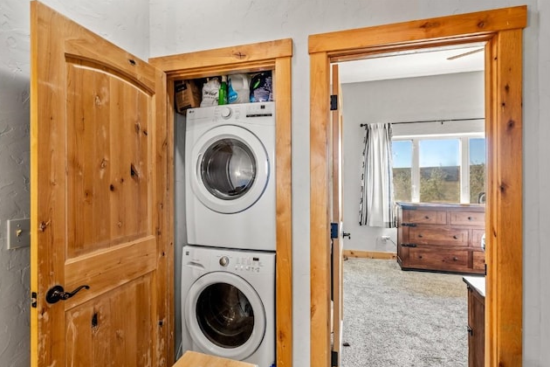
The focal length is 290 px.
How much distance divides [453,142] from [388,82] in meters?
1.37

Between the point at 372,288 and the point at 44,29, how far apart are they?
3.58 meters

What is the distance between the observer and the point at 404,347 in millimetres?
2240

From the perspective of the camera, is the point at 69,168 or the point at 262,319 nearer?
the point at 69,168

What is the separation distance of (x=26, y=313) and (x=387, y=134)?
4.53 meters

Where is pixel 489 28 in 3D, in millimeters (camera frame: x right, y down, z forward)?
(972, -703, 1301)

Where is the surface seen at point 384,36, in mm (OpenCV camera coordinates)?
(540, -726, 1413)

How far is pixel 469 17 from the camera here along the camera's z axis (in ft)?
4.34

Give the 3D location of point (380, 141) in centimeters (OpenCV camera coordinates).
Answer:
(166, -67, 452)

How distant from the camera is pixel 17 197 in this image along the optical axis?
3.80 ft

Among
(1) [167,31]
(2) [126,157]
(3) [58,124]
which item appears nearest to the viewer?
(3) [58,124]

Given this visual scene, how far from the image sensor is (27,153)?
120 cm

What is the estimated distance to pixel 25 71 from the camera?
118cm

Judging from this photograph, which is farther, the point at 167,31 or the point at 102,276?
the point at 167,31

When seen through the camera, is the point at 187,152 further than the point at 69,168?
Yes

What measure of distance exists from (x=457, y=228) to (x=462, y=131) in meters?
1.45

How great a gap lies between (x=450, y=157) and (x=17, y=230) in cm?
500

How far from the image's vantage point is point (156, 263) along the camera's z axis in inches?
66.0

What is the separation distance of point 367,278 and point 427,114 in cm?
263

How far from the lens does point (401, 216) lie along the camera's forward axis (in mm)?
4138

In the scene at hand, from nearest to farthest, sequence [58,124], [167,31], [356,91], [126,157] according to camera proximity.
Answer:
[58,124] → [126,157] → [167,31] → [356,91]

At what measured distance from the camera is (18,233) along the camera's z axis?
3.77ft

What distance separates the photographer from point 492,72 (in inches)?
53.5
